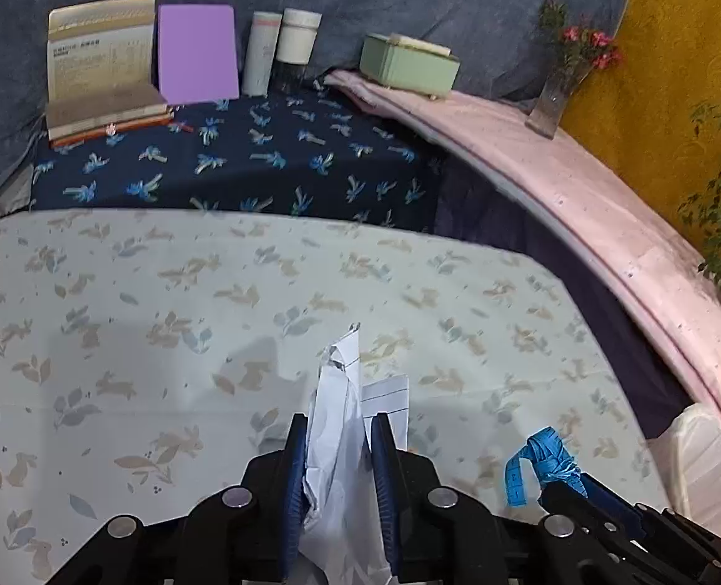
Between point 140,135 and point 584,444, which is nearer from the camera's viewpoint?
point 584,444

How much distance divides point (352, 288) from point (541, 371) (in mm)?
178

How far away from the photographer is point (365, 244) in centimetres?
36.1

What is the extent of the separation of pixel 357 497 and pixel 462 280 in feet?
0.886

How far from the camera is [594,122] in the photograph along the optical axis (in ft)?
3.129

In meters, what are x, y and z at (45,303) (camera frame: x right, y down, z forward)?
(-0.239, 0.003, 0.222)

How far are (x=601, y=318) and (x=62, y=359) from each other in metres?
0.717

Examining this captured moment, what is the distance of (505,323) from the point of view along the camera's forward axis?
0.333 metres

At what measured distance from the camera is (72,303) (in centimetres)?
23.0

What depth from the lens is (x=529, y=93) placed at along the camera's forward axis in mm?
1072

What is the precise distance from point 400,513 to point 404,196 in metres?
0.713

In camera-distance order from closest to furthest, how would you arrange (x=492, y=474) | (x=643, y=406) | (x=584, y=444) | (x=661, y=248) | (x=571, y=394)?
1. (x=492, y=474)
2. (x=584, y=444)
3. (x=571, y=394)
4. (x=643, y=406)
5. (x=661, y=248)

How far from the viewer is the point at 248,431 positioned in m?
0.203

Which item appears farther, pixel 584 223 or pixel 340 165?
pixel 340 165

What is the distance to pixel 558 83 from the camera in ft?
2.882

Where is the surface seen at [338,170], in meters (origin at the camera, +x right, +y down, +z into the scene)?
(-0.032, -0.194, 0.588)

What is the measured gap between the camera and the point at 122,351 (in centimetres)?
21.5
